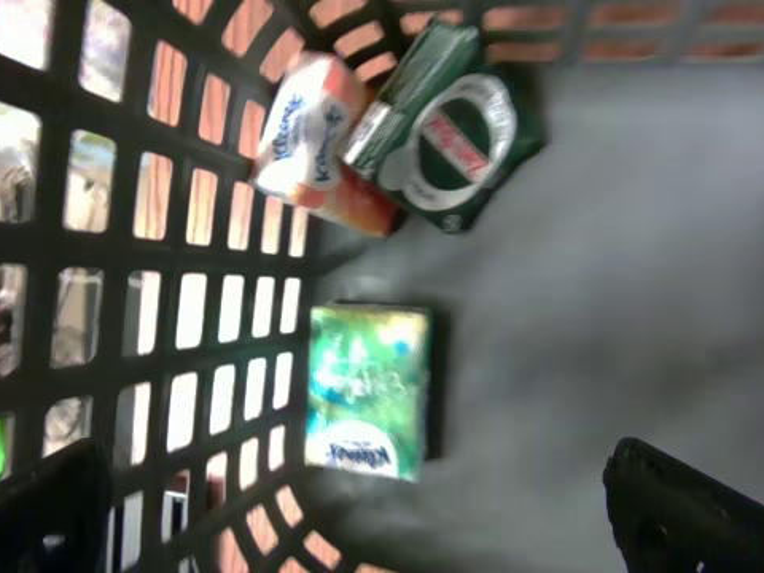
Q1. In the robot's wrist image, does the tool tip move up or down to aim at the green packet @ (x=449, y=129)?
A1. up

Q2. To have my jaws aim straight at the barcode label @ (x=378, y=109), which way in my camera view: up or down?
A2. up

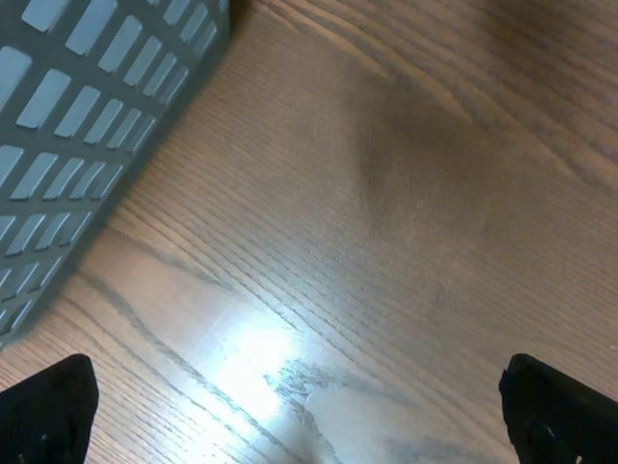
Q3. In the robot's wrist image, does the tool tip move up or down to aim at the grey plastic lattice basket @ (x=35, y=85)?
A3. up

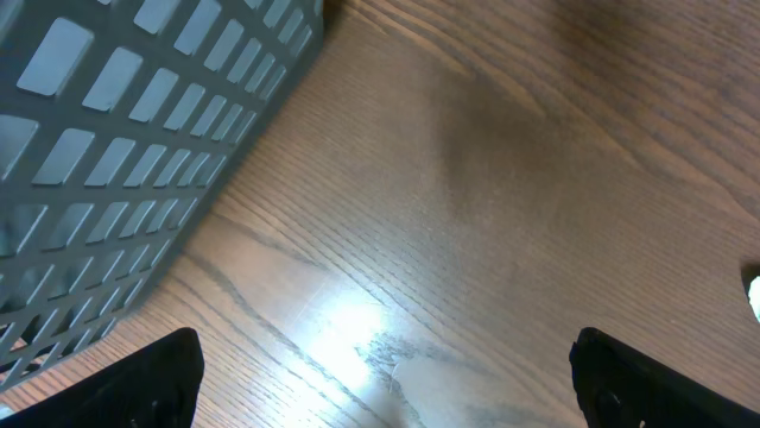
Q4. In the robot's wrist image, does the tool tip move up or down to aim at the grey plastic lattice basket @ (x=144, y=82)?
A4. up

